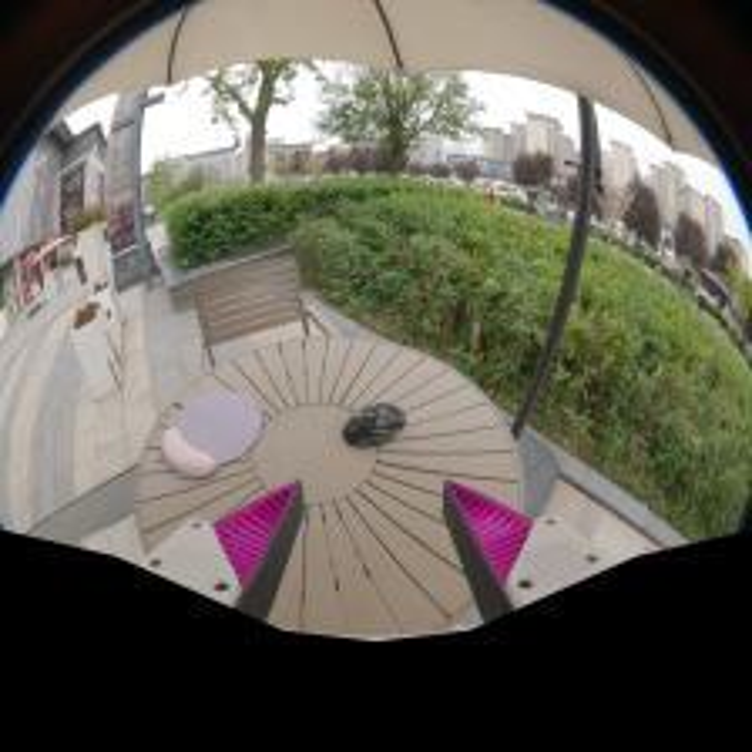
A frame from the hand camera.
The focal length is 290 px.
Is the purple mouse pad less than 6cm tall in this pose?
Yes.
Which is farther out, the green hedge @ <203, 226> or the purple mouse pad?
the green hedge
